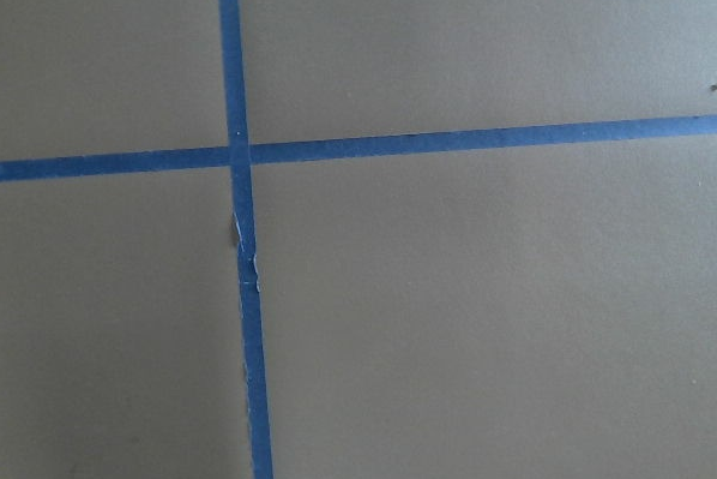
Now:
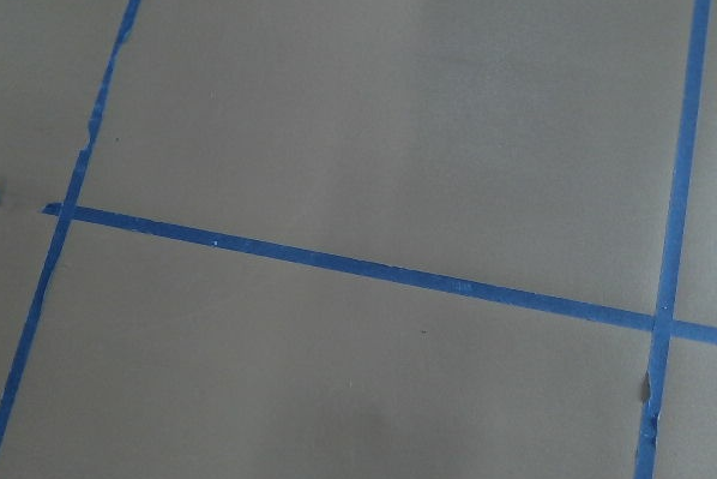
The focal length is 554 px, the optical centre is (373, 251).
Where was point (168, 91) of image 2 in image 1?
out of view
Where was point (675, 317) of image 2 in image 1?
[251, 142]
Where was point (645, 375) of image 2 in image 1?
[231, 216]
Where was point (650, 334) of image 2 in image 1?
[227, 168]
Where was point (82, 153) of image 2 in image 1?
out of view
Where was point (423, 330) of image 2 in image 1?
out of view
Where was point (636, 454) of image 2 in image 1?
[239, 306]
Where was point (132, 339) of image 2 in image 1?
out of view
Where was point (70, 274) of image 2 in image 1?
out of view
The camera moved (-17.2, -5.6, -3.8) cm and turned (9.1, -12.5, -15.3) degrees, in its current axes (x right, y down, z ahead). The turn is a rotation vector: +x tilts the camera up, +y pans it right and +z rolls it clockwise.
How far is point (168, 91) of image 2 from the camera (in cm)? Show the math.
Same point in image 1: out of view, so can't triangulate
Depth ~ 40.2 cm
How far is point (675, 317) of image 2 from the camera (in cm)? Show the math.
Same point in image 1: (251, 142)
Lens distortion: small
With the camera's turn undone = (251, 142) rotated by (-9.1, 12.5, 15.3) degrees = (394, 221)
Shift in x = 394 - 675 = -281 px
Pixels from centre = 394 - 373 = 21 px
Depth = (focal length * move right - pixels from centre * move ahead) / shift = (554 * (-17.2) - 21 * (-3.8)) / (-281) = (-9528.8 - (-79.8)) / (-281) = -9449 / (-281) = 33.6 cm
